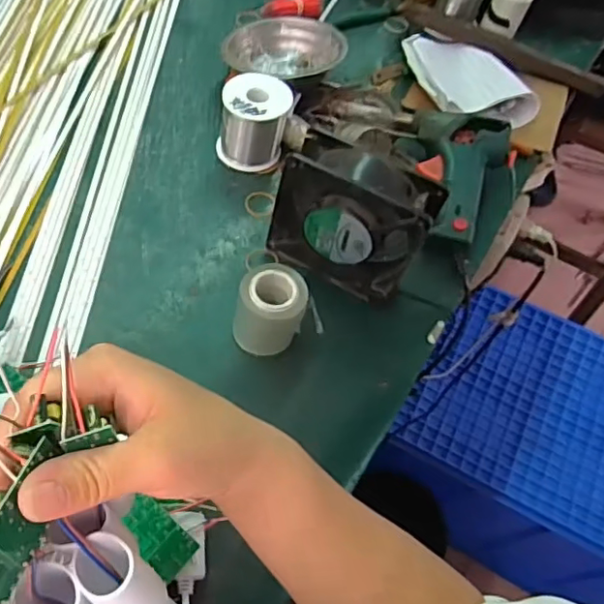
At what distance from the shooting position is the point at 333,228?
503mm

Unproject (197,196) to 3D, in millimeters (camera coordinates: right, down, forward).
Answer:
(-111, -105, 584)

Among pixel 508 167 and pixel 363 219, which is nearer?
pixel 363 219

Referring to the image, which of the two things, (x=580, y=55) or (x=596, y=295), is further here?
(x=596, y=295)

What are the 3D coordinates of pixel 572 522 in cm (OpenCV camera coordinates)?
(40.1, 35.1, 100.2)

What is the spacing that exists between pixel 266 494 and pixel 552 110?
24.40 inches

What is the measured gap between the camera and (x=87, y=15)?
0.687 m

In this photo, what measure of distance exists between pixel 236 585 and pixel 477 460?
71.7cm

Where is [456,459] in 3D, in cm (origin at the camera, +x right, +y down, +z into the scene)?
(23.7, 26.6, 102.3)

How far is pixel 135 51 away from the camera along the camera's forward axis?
676 mm

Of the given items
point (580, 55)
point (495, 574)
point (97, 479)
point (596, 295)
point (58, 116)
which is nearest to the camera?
point (97, 479)

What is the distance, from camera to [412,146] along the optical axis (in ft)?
2.192

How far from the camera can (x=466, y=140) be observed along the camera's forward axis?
63.0 centimetres

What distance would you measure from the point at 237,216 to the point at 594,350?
2.805 feet

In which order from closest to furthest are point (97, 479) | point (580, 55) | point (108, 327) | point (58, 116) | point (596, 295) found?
point (97, 479)
point (108, 327)
point (58, 116)
point (580, 55)
point (596, 295)

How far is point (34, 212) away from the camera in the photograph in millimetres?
527

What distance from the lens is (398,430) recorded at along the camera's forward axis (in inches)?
40.16

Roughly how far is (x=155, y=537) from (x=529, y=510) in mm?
796

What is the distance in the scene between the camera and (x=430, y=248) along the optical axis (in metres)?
0.578

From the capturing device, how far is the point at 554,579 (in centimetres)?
111.9

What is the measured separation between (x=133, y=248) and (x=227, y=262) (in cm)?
9.1

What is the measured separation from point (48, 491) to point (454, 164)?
522 millimetres

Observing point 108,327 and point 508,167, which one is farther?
point 508,167
